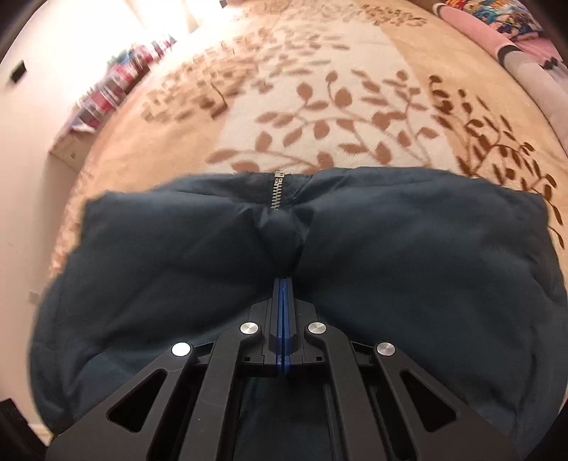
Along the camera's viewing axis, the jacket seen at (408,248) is 103 millimeters out.
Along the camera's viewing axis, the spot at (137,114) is 345 millimeters out.
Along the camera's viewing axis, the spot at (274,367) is 64 millimeters out.
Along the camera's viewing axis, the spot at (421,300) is 98 millimeters out.
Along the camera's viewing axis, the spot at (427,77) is 202 millimeters out.
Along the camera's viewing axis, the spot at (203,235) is 129 millimeters out.
